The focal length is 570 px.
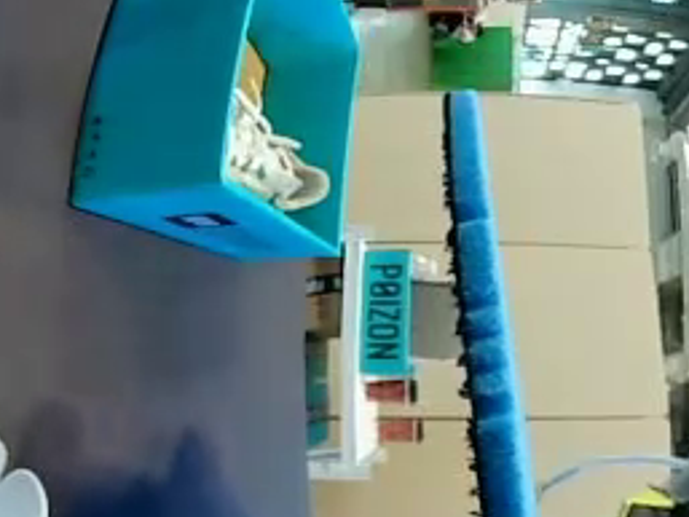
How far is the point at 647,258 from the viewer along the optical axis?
2259 mm

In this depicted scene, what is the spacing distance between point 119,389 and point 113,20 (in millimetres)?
314

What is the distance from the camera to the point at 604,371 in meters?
2.112

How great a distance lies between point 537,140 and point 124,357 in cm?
240.3

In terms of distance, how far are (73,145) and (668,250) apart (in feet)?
26.718

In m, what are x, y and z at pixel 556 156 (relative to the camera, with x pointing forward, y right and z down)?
(2.493, 0.952, -0.499)

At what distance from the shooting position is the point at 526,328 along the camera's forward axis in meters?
2.261

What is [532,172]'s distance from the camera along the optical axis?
2491mm

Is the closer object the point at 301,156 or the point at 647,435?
the point at 301,156

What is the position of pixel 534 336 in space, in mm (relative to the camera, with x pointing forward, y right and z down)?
(2241, 787, 319)

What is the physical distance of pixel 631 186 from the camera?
2378mm

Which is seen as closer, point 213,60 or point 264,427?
point 213,60

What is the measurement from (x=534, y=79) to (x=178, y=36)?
334.17 inches

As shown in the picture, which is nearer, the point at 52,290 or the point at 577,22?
the point at 52,290

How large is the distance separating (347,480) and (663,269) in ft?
22.203

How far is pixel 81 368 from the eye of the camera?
0.424 meters

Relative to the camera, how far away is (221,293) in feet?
2.303

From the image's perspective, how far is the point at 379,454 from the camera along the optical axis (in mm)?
1988

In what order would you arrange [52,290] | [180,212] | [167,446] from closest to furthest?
[52,290] < [180,212] < [167,446]

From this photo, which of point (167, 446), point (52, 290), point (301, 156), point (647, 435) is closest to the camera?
point (52, 290)

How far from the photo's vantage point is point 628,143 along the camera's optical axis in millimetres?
2441

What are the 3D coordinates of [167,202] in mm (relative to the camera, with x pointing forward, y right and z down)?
(428, -140, -47)

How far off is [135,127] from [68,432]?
0.752ft
